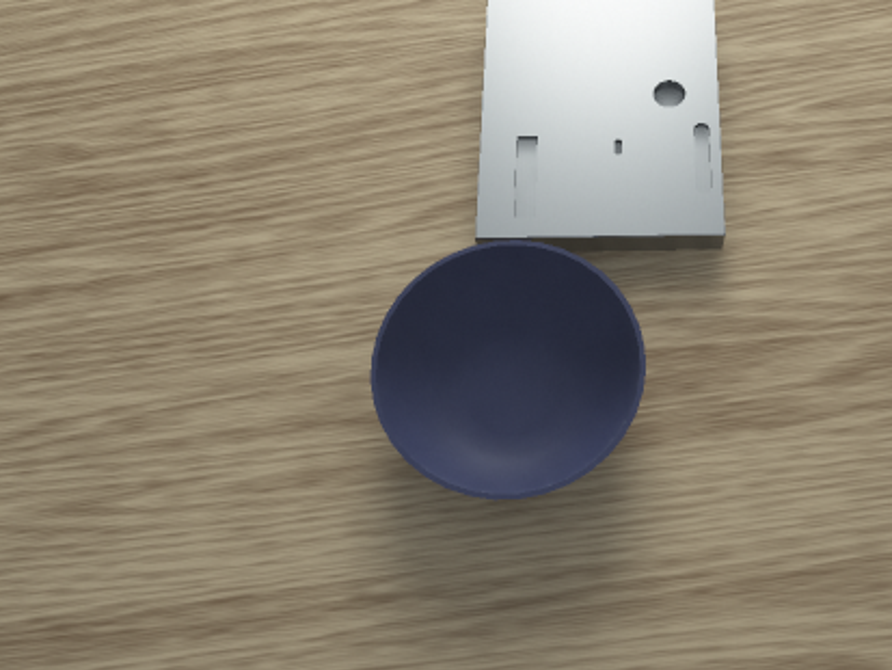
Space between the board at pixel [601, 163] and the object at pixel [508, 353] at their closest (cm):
2.1
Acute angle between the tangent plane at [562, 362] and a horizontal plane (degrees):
2
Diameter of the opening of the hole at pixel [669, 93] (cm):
2.0
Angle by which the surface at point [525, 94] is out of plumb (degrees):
90
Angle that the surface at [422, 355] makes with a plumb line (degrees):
50
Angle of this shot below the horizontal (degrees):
65
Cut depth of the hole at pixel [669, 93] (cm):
0.7
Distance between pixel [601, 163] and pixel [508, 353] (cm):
12.9
